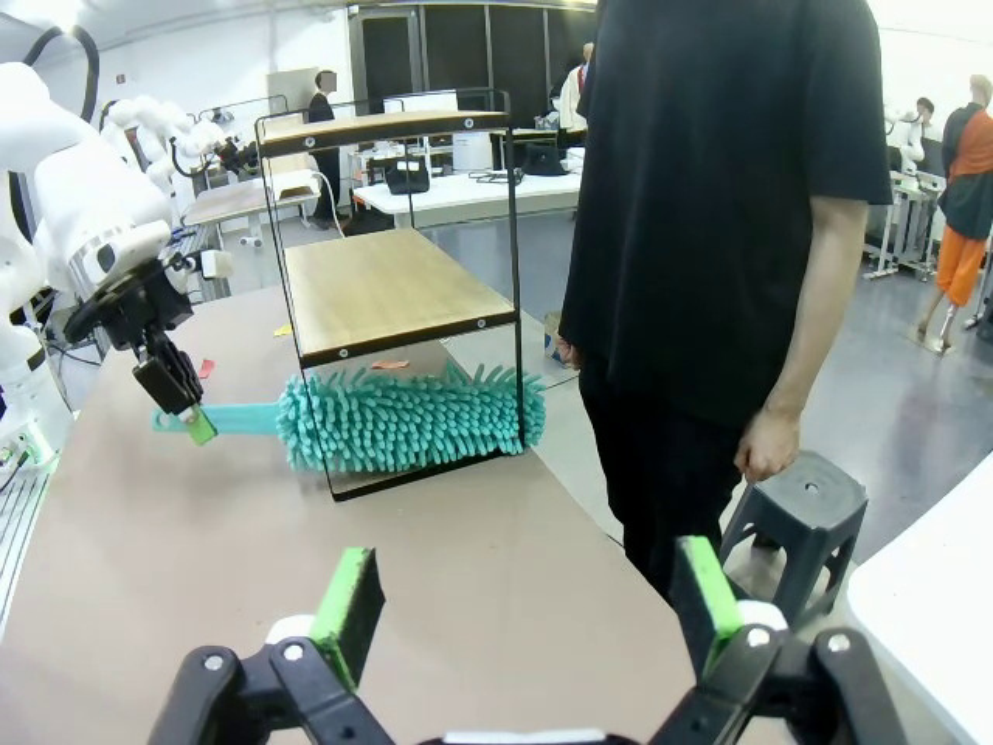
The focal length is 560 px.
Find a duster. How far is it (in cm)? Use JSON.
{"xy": [411, 421], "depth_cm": 55.8}
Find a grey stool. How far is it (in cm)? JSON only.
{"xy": [807, 503], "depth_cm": 105.4}
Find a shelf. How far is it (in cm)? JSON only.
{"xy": [390, 286], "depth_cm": 60.3}
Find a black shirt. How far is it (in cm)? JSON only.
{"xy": [714, 204], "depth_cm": 52.9}
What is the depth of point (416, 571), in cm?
45.8
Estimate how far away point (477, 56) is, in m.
6.456
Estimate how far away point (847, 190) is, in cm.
43.3
